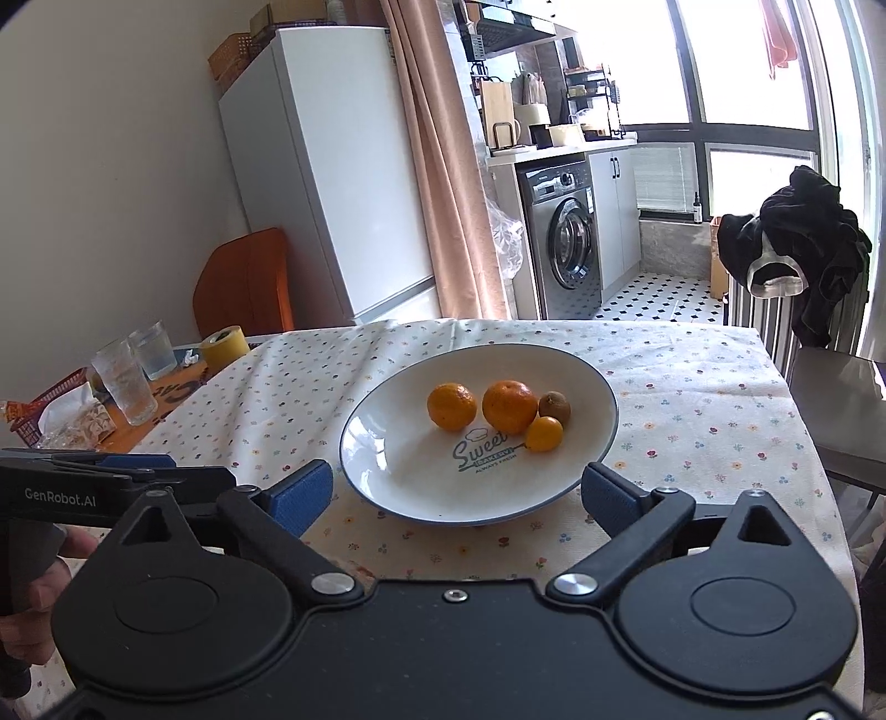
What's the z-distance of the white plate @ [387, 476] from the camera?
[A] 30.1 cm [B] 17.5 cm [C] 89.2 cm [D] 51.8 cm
A
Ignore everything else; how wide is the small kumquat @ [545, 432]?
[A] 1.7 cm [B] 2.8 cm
B
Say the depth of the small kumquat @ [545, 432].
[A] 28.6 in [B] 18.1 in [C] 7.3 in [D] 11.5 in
D
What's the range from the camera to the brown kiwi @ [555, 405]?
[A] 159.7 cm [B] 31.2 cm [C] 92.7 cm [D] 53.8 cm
B
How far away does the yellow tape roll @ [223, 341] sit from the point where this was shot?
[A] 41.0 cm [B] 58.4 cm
B
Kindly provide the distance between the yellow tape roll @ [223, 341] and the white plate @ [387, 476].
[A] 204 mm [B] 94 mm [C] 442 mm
C
